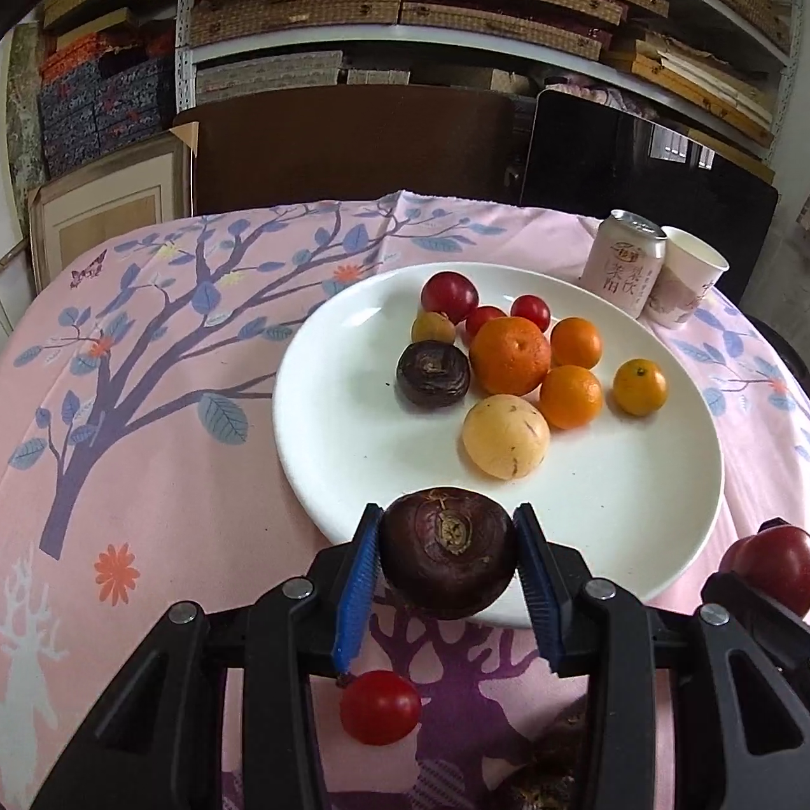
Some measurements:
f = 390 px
- Depth comparison between the yellow-brown round fruit at (507, 434) and the dark purple fruit at (446, 544): which is farther? Tell me briefly.
- The yellow-brown round fruit is the more distant one.
- Measure the width of the yellow-brown round fruit at (507, 434) from the image. Tell me briefly.
- About 4.2 centimetres across.
- At what distance from the camera does the white plate appear? Tell me briefly.
- About 20.2 centimetres from the camera.
